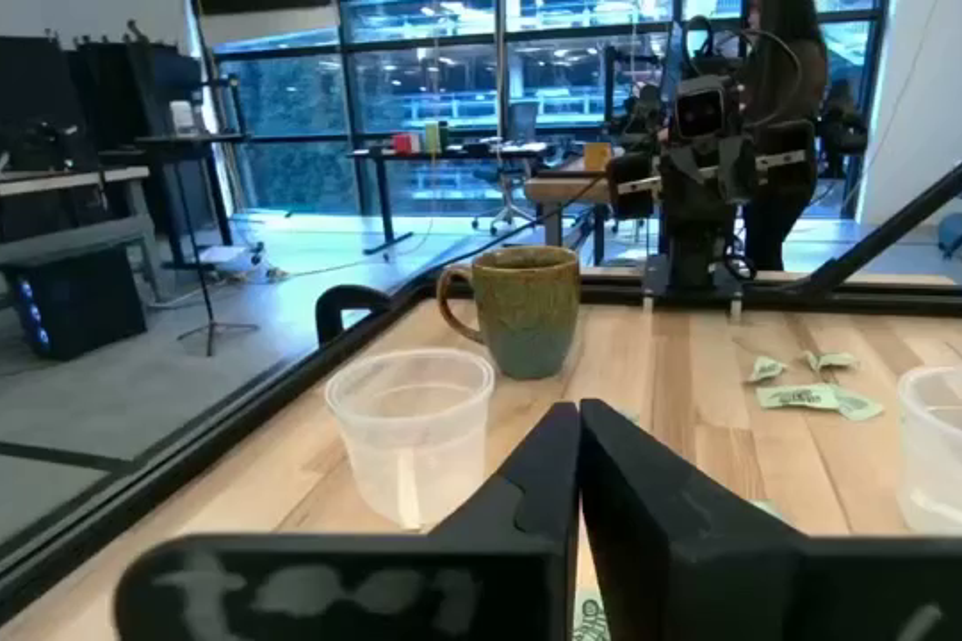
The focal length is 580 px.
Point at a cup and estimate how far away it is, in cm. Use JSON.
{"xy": [522, 278], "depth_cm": 53.1}
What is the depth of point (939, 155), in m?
3.591
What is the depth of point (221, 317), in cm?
339.0
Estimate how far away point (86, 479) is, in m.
1.915
